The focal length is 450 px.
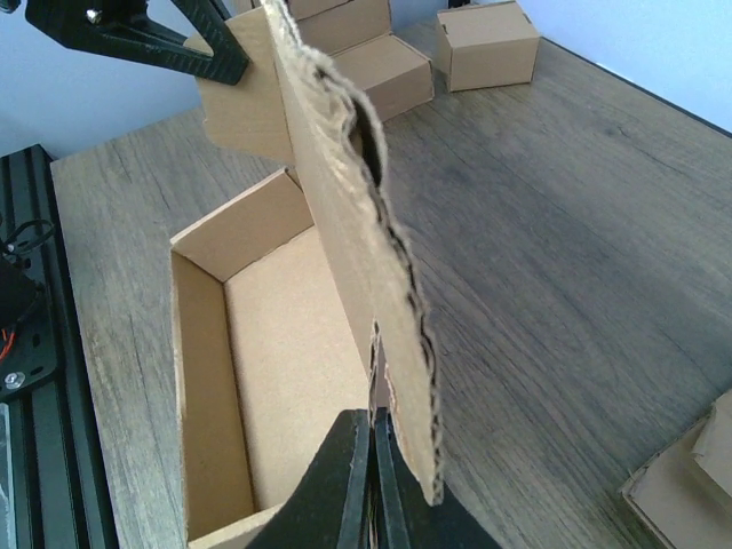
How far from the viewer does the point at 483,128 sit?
1.800 feet

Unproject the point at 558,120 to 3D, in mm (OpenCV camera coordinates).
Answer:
(239, -189, 543)

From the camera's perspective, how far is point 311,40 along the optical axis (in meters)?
0.562

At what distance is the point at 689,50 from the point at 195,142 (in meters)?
0.615

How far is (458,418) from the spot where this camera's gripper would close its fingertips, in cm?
26.9

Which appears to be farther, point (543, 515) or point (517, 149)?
point (517, 149)

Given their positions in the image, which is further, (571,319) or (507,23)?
(507,23)

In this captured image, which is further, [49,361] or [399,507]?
[49,361]

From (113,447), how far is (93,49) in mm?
299

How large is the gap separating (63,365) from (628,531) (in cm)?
46.9

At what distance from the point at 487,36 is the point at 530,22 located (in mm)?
62

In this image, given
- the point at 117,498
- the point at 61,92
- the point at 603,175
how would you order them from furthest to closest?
the point at 61,92, the point at 603,175, the point at 117,498

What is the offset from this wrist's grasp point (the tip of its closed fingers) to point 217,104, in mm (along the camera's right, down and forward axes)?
(-78, -123, 136)

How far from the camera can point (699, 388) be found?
13.28 inches

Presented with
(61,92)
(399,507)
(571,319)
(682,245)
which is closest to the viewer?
(399,507)

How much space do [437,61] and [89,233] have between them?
1.684 feet

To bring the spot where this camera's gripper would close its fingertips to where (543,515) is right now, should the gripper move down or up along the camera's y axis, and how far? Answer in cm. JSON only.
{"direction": "down", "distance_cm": 12.8}

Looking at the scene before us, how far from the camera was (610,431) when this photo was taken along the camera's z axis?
326mm

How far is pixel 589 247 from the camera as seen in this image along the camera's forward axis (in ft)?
1.398

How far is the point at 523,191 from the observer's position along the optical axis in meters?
0.478

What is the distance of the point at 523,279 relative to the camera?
0.412m

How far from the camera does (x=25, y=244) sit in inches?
19.46

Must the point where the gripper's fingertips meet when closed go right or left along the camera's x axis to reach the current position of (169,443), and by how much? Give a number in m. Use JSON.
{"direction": "left", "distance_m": 0.157}

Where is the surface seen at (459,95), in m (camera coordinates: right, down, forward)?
(0.128, -0.240, 0.595)

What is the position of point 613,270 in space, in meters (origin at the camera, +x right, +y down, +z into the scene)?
(0.230, -0.004, 0.408)

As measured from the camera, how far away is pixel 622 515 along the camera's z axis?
294 mm

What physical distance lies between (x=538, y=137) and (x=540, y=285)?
8.52 inches
